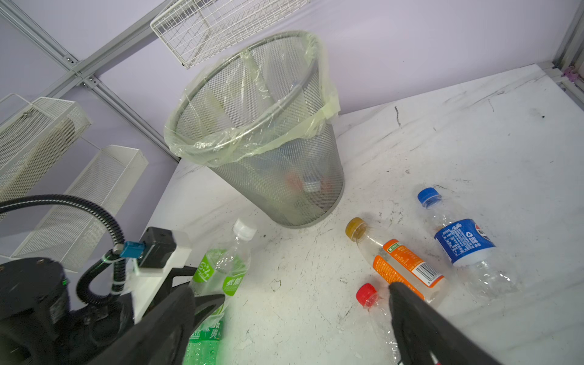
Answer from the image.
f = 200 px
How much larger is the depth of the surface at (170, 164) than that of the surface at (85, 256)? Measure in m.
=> roughly 0.376 meters
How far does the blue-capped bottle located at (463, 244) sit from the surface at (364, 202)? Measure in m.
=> roughly 0.176 meters
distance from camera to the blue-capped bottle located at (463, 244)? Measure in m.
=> roughly 0.278 meters
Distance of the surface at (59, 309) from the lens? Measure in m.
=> roughly 0.177 meters
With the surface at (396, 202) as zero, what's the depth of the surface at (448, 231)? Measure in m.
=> roughly -0.109 meters
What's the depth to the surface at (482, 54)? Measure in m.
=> roughly 0.462 meters
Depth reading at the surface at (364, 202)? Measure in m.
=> roughly 0.432 meters
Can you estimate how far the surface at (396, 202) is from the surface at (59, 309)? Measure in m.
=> roughly 0.473 meters
